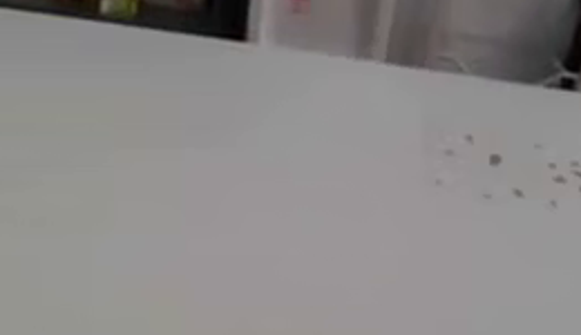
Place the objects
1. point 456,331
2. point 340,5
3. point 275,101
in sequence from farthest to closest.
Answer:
point 340,5
point 275,101
point 456,331

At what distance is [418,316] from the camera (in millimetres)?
332

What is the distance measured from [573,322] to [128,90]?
32.7cm

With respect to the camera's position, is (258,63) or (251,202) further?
(258,63)

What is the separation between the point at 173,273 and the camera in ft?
1.111

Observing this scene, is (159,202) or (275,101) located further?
(275,101)

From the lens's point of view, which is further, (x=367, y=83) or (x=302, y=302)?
(x=367, y=83)

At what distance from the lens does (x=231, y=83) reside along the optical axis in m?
0.547

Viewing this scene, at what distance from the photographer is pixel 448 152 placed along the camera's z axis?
18.97 inches

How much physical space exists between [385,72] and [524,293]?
11.10 inches

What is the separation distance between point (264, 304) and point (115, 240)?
85mm

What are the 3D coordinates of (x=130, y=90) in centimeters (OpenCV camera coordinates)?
(-11.3, -5.4, 51.6)

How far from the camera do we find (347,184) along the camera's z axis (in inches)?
16.98

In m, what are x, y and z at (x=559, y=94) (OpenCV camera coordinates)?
(0.215, -0.057, 0.599)

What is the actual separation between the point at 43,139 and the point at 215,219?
0.131 meters

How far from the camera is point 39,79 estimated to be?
51.8cm

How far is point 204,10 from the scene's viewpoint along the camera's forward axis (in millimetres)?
1808

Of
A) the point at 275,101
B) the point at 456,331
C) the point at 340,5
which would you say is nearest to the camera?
the point at 456,331

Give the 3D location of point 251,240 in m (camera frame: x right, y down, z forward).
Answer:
(-0.020, 0.037, 0.371)

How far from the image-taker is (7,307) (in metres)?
0.305

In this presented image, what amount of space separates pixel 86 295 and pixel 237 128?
19.3 centimetres

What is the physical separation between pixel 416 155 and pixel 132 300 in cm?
22.6

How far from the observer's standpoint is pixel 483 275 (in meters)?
0.365
